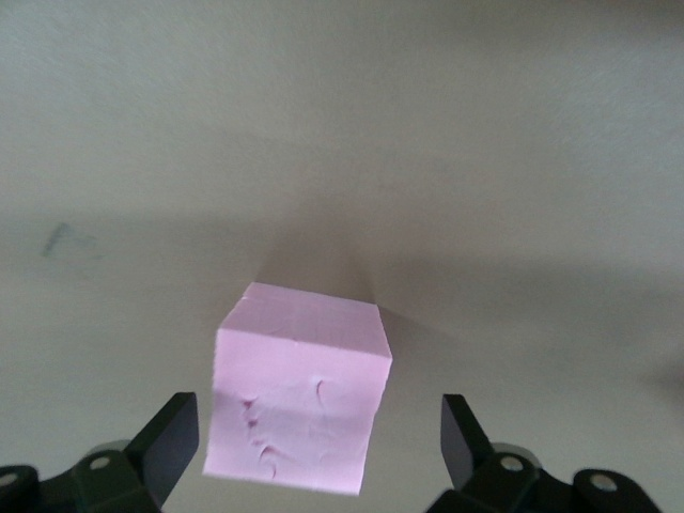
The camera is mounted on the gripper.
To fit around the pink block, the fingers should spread 2.3 inches.
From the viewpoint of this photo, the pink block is 5.6 inches away.
